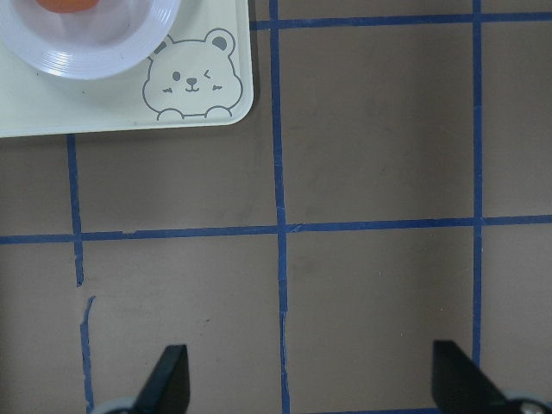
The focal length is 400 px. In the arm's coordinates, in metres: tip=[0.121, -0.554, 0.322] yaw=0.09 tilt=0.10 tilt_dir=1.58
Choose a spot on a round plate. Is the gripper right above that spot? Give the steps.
Round plate: pixel (98, 42)
Going straight down, the gripper lands at: (286, 251)
Offset right in the picture ~ -0.211 m
Offset up in the picture ~ 0.245 m
Picture right, in the arm's axes = (cos(yaw), sin(yaw)) = (cos(0.09), sin(0.09)) = (0.996, 0.090)
Picture up, in the arm's axes = (-sin(yaw), cos(yaw)) = (-0.090, 0.996)
Move = offset right * picture right + offset up * picture up = -0.211 * (0.996, 0.090) + 0.245 * (-0.090, 0.996) = (-0.232, 0.225) m
New position = tip + move = (0.121, -0.554) + (-0.232, 0.225) = (-0.111, -0.329) m
Distance to move = sqrt((-0.232)**2 + 0.225**2) = 0.323 m
Lined up (within 0.02 m)? 0.323 >= 0.02, so no
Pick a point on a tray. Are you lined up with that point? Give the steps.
Tray: pixel (194, 82)
Going straight down, the gripper lands at: (286, 251)
Offset right in the picture ~ -0.104 m
Offset up in the picture ~ 0.199 m
Picture right, in the arm's axes = (cos(yaw), sin(yaw)) = (cos(0.09), sin(0.09)) = (0.996, 0.090)
Picture up, in the arm's axes = (-sin(yaw), cos(yaw)) = (-0.090, 0.996)
Move = offset right * picture right + offset up * picture up = -0.104 * (0.996, 0.090) + 0.199 * (-0.090, 0.996) = (-0.121, 0.189) m
New position = tip + move = (0.121, -0.554) + (-0.121, 0.189) = (0.000, -0.365) m
Distance to move = sqrt((-0.121)**2 + 0.189**2) = 0.224 m
Lined up (within 0.02 m)? 0.224 >= 0.02, so no
